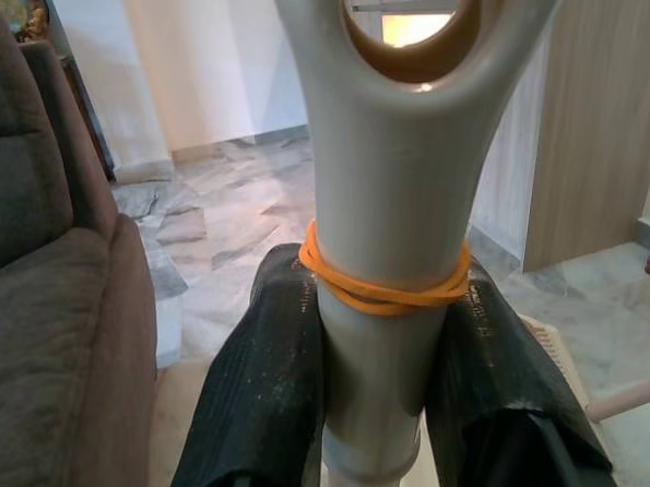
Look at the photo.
**Depth estimate for the point at x=6, y=247, please. In cm, please.**
83.1

**How far is the point at x=34, y=130 from where the picture was taken? In cm, please.**
84.1

**How much distance separates the camera from the point at x=248, y=323? In cm, please.**
6.9

**Judging from the image, how far is the point at x=326, y=337 from the point at x=377, y=483? In cm, please.**
4.3

**Say the depth of the point at x=326, y=337. In cm, please.**
7.0

**does the point at x=413, y=353 sit closer to the lens than the point at x=377, y=483 does**
yes

**At what distance from the camera does the point at x=42, y=455 appear? In cm, please.**
44.7

